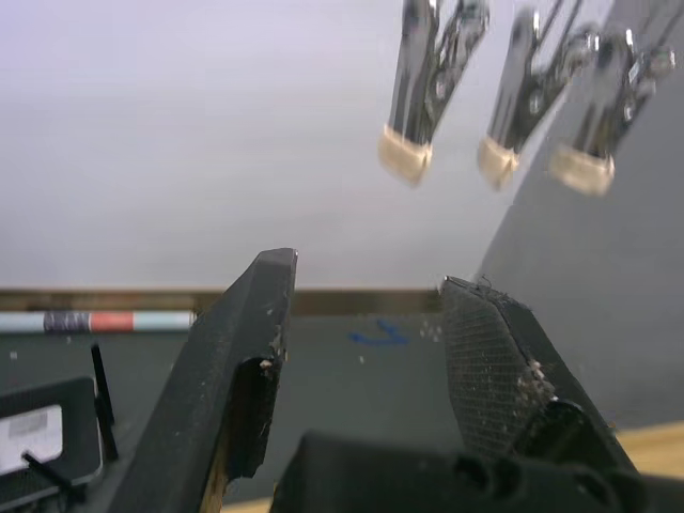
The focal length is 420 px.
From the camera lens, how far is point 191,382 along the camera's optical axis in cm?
6.5

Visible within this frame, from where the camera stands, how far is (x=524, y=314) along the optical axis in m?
0.079

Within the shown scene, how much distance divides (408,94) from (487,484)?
133 mm

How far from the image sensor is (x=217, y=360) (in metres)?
0.065

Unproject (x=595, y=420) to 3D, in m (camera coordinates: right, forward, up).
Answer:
(0.039, 0.064, -0.025)

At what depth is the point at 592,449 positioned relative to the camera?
63mm

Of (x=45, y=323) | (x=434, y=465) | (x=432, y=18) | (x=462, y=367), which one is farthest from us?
(x=45, y=323)

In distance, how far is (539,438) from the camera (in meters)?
0.065

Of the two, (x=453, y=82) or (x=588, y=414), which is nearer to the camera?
(x=588, y=414)

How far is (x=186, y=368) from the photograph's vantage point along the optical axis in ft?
0.214

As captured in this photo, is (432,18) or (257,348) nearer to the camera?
(257,348)

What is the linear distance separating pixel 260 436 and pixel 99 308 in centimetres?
106.6

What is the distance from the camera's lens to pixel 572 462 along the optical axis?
0.214 feet

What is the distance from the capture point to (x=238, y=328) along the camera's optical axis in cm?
6.9

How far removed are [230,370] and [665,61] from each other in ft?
0.621

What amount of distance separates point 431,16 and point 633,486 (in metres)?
0.135

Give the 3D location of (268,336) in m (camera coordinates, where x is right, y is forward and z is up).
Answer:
(-0.012, 0.068, -0.012)

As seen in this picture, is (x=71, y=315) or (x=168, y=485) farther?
(x=71, y=315)

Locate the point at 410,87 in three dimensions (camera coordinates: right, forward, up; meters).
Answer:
(0.025, 0.150, 0.062)

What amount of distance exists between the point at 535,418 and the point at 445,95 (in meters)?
0.120

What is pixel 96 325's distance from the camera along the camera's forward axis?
97.2cm

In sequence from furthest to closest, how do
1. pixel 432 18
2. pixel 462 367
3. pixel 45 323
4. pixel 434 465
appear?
pixel 45 323
pixel 432 18
pixel 462 367
pixel 434 465
